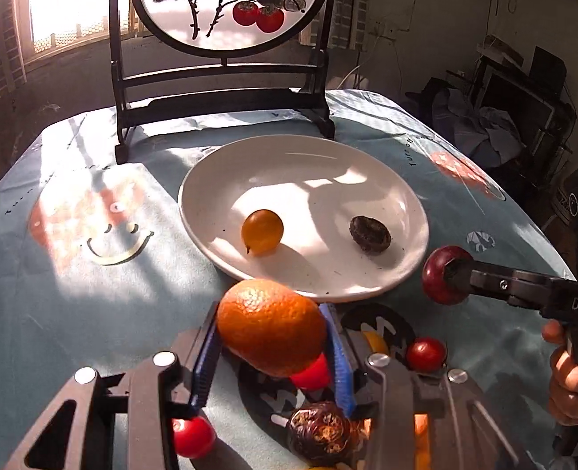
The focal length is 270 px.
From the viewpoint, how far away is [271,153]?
0.348 metres

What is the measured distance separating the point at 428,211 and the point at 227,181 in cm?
25.5

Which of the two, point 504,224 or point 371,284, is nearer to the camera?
point 371,284

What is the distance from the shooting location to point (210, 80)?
0.869 meters

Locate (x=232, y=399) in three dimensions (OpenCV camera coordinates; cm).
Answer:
(-3.7, 11.2, 15.9)

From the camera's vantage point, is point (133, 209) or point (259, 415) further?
point (133, 209)

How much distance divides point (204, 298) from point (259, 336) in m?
0.138

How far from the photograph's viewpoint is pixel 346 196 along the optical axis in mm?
321

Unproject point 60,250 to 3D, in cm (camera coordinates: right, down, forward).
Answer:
(-23.0, 1.5, 20.4)

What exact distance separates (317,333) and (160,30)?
1.501 feet

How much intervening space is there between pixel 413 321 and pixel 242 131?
0.371 m

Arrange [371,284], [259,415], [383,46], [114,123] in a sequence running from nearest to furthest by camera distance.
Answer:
[259,415], [371,284], [114,123], [383,46]

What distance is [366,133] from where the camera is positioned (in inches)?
18.45

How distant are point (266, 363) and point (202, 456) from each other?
4.20 inches

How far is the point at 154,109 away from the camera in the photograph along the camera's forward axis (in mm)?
371

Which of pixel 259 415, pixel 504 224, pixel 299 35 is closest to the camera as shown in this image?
pixel 259 415

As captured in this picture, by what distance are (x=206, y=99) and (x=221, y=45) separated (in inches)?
3.83

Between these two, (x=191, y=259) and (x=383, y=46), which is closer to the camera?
(x=191, y=259)

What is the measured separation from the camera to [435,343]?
0.177 m

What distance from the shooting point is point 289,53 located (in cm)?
91.4

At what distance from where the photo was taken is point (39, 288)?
0.559 ft

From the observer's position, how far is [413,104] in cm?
109.8

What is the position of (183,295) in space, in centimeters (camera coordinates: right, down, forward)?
(-8.6, 5.0, 20.9)
